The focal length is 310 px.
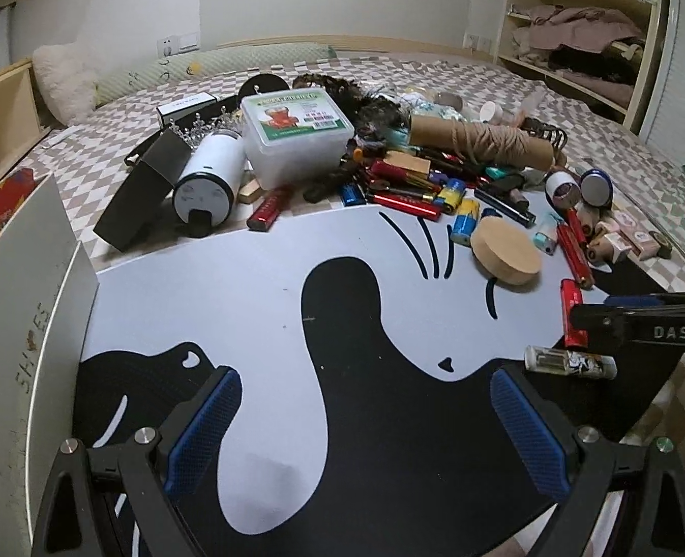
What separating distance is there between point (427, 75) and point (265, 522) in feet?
3.618

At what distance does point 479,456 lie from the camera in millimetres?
139

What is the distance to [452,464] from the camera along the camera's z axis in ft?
0.450

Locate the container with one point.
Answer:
(20, 340)

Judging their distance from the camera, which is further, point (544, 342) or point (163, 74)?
point (163, 74)

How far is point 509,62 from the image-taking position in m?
1.151

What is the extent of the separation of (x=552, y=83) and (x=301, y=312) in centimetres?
152.7

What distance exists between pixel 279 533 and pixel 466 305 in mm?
193

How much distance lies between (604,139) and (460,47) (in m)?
0.901

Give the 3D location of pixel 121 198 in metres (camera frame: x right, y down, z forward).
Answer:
(-0.206, -0.074, 0.229)

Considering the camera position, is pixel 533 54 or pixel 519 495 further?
pixel 533 54

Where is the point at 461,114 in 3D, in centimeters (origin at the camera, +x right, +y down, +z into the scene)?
(19.4, -27.5, 44.3)

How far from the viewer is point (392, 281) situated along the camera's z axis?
23.4 centimetres

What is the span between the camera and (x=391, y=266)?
0.806 ft

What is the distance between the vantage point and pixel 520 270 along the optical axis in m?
0.216

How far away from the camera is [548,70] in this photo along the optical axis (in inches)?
38.17

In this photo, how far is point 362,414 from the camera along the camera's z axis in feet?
0.528

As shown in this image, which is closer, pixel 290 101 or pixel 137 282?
pixel 137 282
